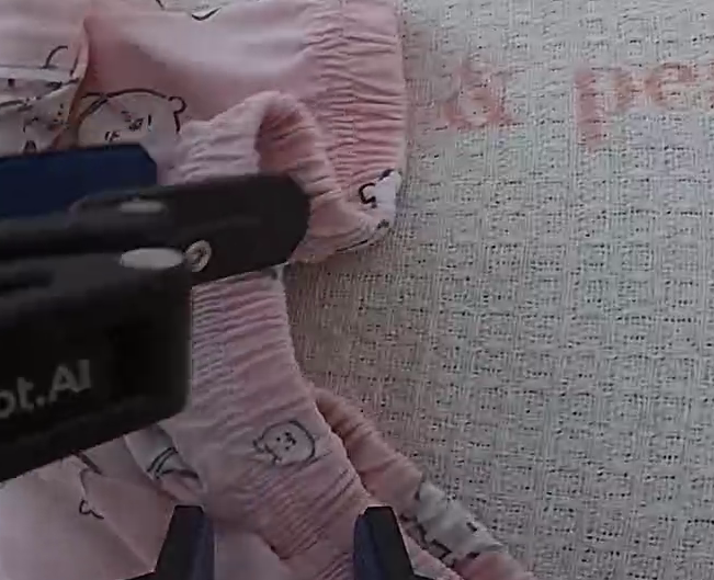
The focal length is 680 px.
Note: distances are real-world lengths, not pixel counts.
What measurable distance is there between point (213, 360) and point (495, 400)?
0.063 metres

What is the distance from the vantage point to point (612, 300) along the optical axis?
0.469 feet

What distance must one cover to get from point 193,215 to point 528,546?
3.72 inches

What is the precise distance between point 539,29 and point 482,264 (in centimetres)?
7.0

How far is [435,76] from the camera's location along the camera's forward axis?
7.01 inches

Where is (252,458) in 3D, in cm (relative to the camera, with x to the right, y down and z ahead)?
(-1.9, 3.1, 12.0)

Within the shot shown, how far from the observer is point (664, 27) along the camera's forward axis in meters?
0.157

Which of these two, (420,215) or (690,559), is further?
(420,215)

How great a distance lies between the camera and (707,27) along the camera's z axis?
0.152 metres

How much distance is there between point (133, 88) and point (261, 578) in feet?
0.380

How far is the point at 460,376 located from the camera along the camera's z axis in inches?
5.94

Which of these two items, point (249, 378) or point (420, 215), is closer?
point (249, 378)

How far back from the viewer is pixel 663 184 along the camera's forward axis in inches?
5.75

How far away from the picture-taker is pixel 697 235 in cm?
14.0

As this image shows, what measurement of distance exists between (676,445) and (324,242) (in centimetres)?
9.1

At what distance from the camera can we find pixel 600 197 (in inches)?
5.94

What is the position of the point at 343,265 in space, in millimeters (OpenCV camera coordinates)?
(-3, -6, 171)

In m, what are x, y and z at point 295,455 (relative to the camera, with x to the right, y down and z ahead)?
(-0.011, 0.030, 0.121)

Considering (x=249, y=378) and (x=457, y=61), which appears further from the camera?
(x=457, y=61)

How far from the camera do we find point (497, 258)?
0.512 feet

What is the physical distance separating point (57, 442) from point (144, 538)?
0.063 meters
